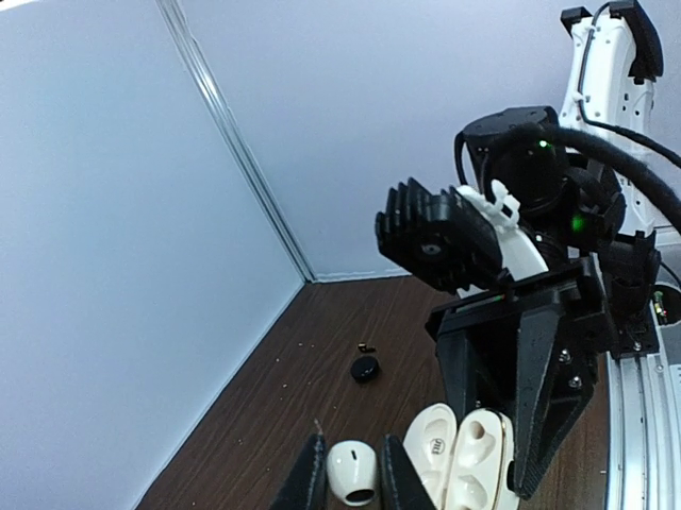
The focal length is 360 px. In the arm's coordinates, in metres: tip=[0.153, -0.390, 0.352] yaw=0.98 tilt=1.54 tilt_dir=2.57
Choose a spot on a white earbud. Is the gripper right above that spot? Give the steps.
White earbud: at (351, 462)
Going straight down, the gripper lands at: (353, 451)
Error right in the picture ~ 0.002 m
Error up in the picture ~ -0.008 m
Picture right, in the arm's axes = (cos(yaw), sin(yaw)) = (cos(0.98), sin(0.98)) = (0.557, 0.830)
Picture up, in the arm's axes = (-sin(yaw), cos(yaw)) = (-0.830, 0.557)
Move = error right * picture right + error up * picture up = 0.002 * (0.557, 0.830) + (-0.008) * (-0.830, 0.557) = (0.008, -0.003) m
Target = tip + move = (0.153, -0.390) + (0.008, -0.003) = (0.161, -0.393) m
Distance to move = sqrt(0.008**2 + (-0.003)**2) = 0.009 m
Lined up (within 0.02 m)? 0.009 < 0.02, so yes
